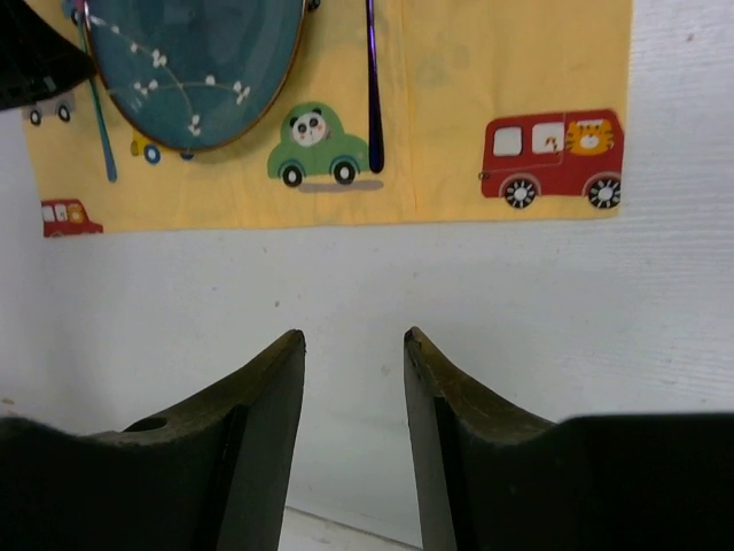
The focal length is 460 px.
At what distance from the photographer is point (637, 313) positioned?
0.895ft

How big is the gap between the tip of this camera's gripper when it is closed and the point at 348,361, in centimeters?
22.7

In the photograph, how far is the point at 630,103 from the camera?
9.81 inches

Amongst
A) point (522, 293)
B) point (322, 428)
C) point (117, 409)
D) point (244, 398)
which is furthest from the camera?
point (117, 409)

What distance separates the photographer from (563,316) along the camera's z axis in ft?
0.96

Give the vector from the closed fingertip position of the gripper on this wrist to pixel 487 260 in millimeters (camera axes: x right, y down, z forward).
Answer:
(85, -32, 154)

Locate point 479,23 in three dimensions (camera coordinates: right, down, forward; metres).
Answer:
(0.067, -0.154, 0.271)

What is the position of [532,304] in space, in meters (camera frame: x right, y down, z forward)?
(0.108, 0.017, 0.298)

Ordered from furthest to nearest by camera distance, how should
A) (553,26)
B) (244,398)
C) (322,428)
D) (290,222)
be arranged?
(322,428) → (290,222) → (553,26) → (244,398)

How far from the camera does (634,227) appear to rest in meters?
0.26

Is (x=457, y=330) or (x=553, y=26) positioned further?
(x=457, y=330)

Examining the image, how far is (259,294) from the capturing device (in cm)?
39.4

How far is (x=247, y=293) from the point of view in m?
0.40

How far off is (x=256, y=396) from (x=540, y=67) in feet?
0.85

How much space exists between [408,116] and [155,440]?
0.28 m

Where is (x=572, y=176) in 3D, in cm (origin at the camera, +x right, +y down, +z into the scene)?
(12.2, -6.1, 27.0)

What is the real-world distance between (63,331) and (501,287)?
51.0cm

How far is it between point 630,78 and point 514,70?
6.3cm

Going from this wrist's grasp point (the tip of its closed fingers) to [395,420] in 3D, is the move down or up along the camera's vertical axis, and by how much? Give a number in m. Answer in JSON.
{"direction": "down", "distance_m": 0.095}

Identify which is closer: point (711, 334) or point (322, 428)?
point (711, 334)

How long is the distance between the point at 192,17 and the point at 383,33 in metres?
0.16

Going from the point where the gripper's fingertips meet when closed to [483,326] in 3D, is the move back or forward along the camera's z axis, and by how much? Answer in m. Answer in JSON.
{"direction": "forward", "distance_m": 0.166}

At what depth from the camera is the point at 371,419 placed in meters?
0.38

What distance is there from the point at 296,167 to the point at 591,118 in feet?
0.67

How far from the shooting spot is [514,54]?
26.7cm

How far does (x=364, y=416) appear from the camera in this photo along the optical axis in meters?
0.38
